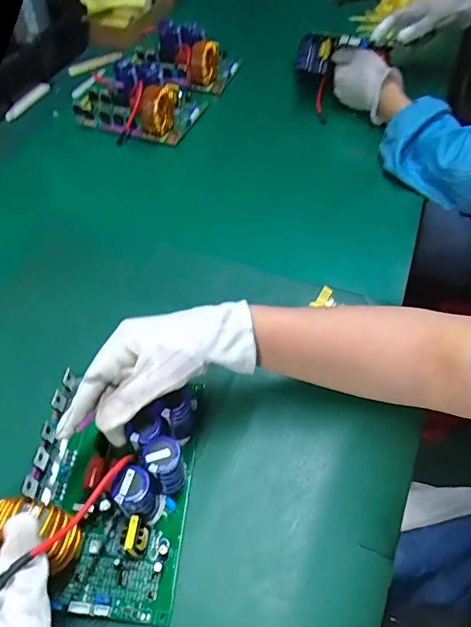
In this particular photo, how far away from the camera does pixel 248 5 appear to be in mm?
1051

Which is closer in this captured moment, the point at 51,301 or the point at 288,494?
the point at 288,494

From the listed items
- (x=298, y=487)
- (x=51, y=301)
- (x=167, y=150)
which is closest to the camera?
(x=298, y=487)

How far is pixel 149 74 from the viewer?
0.732 meters

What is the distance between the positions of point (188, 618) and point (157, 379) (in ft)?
0.580

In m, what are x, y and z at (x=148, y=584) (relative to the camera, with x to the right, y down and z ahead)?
(-0.066, 0.205, 0.341)

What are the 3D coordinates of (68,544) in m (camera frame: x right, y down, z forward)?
(-0.122, 0.169, 0.327)

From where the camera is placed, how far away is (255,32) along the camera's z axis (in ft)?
3.303

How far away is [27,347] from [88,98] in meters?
0.435

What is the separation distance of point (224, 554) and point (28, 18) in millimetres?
928

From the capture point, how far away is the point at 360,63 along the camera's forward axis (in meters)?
0.714

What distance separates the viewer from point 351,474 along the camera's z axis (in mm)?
400

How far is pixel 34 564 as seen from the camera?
26.4 centimetres

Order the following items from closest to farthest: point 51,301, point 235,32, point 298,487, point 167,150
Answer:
1. point 298,487
2. point 51,301
3. point 167,150
4. point 235,32

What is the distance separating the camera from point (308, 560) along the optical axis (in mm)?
356

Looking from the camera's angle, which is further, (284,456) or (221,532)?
(284,456)

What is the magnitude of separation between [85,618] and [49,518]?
0.257 feet

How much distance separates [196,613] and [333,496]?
13.9 cm

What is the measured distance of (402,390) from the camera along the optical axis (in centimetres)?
40.3

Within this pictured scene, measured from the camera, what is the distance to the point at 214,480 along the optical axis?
385 millimetres

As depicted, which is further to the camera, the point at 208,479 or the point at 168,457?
the point at 208,479

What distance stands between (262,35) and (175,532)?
1.002 metres

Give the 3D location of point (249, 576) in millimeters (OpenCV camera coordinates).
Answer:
(11, 203, 350)
